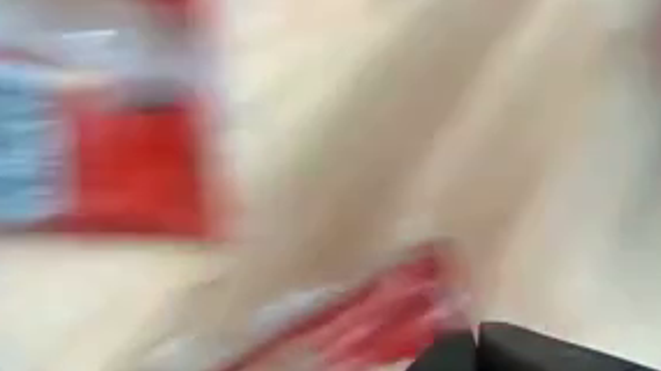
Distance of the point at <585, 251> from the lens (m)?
0.304 meters.

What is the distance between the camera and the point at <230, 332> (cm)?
The point at <230, 332> sits about 21.1 centimeters away.

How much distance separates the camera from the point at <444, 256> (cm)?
26.1 centimeters.

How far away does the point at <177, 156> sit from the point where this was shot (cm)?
The camera is 21.9 centimeters from the point at <177, 156>.

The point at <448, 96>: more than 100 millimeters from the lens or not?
Yep

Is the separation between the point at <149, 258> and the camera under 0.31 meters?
Yep

